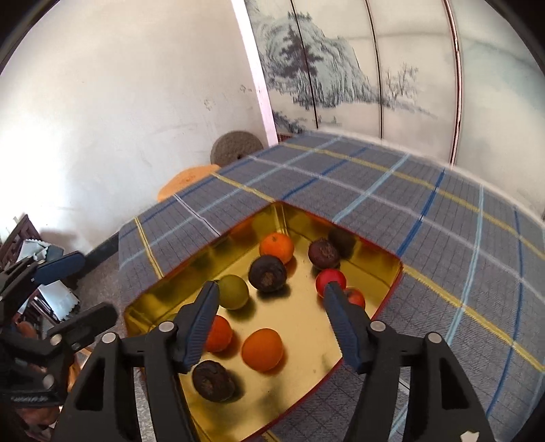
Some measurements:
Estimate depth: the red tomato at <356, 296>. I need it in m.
0.166 meters
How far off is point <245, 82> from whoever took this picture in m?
1.390 meters
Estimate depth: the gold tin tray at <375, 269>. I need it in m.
0.193 meters
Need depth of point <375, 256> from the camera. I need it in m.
0.184 meters
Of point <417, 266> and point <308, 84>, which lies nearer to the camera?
Point <417, 266>
